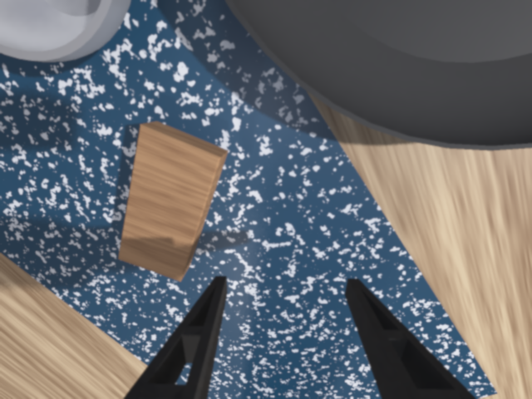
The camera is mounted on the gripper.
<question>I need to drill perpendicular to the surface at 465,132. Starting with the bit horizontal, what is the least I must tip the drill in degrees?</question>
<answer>about 40°</answer>
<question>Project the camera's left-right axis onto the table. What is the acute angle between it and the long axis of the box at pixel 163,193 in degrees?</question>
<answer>about 68°</answer>
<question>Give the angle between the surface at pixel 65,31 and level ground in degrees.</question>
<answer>about 39°</answer>
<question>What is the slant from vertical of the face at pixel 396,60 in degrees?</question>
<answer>about 68°</answer>
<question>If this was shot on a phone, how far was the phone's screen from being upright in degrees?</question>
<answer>about 66°</answer>
